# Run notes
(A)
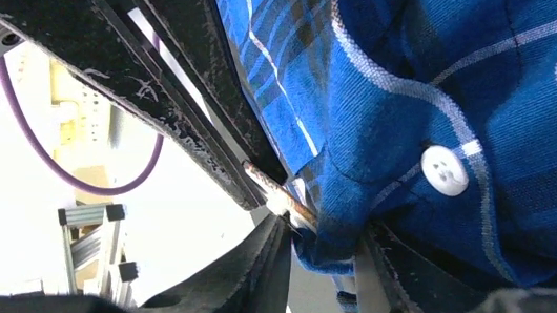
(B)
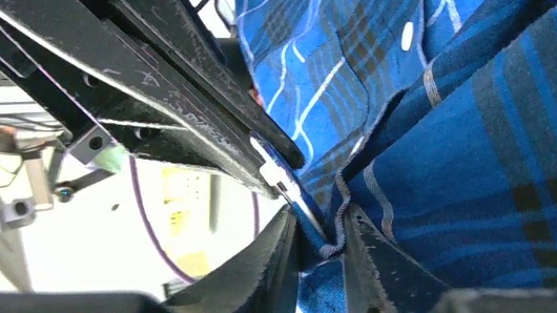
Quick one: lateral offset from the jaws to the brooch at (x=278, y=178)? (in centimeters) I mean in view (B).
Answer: 1.3 centimeters left
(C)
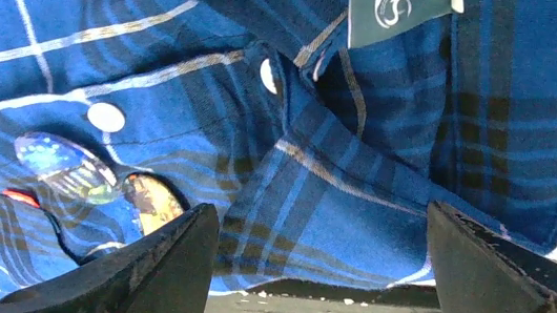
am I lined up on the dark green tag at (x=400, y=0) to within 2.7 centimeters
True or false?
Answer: false
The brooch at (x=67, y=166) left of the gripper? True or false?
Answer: true
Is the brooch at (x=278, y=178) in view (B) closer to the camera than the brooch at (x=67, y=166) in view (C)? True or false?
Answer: true
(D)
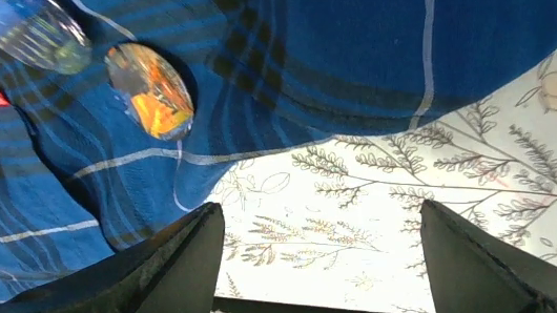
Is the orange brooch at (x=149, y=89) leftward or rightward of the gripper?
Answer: left
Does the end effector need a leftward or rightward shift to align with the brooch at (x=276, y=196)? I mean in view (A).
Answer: left
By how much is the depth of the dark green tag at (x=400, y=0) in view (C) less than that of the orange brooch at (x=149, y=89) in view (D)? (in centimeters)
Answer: 5.7 centimeters
